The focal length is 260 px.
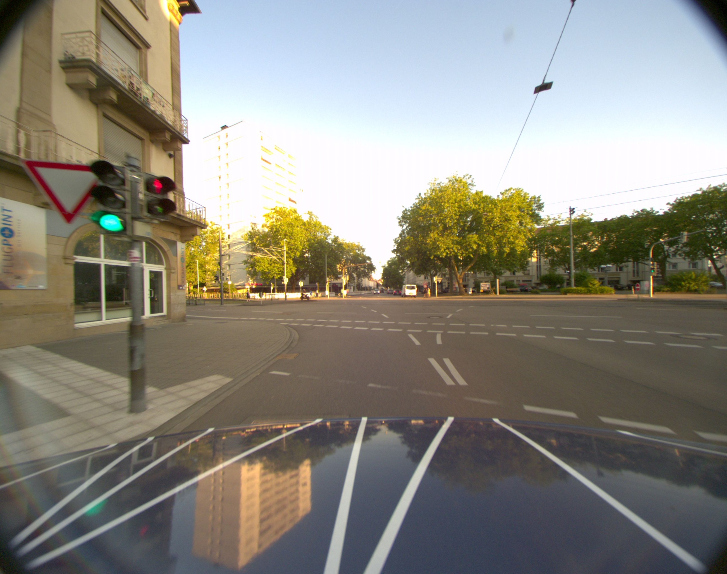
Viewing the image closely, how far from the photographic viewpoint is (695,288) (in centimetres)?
2863

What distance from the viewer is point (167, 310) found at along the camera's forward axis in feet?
36.9

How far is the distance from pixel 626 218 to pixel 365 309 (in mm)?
67006

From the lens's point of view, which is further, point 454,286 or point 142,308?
point 454,286

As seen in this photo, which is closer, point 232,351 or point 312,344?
point 232,351

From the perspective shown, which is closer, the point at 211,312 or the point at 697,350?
the point at 697,350

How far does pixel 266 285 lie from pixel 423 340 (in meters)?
68.0

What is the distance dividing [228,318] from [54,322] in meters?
9.33

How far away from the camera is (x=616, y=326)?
912cm

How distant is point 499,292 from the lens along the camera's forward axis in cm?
3639

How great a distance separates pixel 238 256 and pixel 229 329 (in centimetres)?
6413

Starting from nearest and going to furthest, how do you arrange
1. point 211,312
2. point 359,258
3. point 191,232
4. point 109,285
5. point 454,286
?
point 191,232
point 109,285
point 211,312
point 454,286
point 359,258

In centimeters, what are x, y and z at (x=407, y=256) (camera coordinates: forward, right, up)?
(4508, 755, 597)

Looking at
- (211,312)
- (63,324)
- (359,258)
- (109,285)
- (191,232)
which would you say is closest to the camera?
(63,324)

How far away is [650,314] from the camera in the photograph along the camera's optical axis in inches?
464

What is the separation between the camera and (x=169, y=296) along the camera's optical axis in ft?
37.0

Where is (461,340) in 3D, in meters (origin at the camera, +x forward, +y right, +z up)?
(7.56, 2.86, -1.51)

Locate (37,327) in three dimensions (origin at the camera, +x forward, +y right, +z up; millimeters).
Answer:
(6788, -8697, -996)

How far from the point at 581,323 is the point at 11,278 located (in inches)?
693

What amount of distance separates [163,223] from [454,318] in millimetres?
11706

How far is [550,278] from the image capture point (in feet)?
157

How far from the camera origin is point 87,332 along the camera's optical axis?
796 cm

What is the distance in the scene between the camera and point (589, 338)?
7416 millimetres
